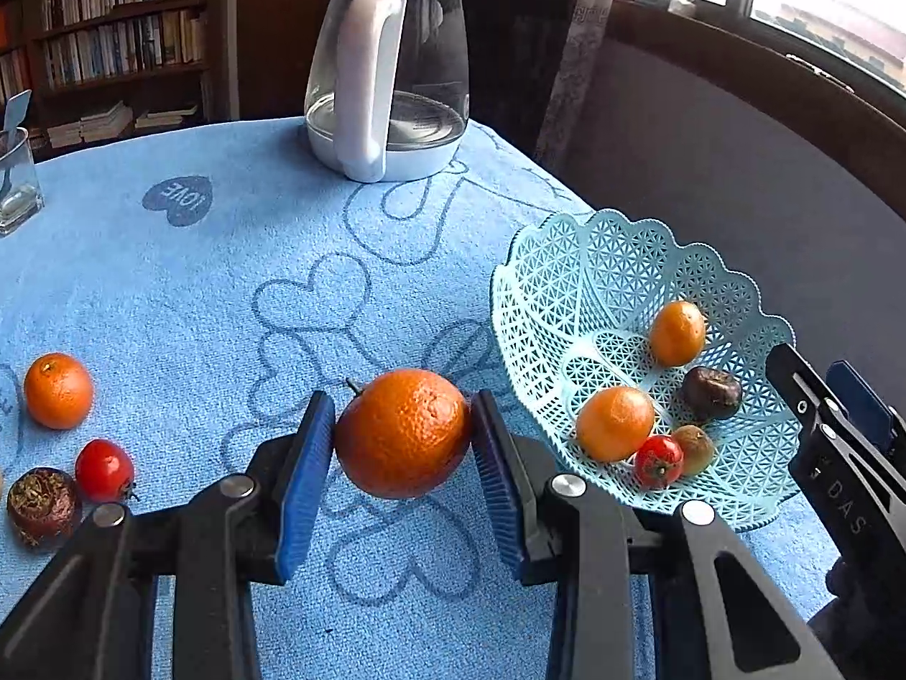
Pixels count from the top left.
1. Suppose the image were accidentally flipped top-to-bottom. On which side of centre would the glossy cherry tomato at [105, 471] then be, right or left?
left
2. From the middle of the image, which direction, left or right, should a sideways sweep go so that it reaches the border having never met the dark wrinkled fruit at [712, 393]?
left
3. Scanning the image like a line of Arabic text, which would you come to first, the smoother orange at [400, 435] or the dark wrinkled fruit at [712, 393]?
the dark wrinkled fruit
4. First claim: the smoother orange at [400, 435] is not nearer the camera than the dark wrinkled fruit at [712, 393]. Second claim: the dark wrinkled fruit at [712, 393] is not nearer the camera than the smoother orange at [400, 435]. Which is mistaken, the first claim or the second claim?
the first claim
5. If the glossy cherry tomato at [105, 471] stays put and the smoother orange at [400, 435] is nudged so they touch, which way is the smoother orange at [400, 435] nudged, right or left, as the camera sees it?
left
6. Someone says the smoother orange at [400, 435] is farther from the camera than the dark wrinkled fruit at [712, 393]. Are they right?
no
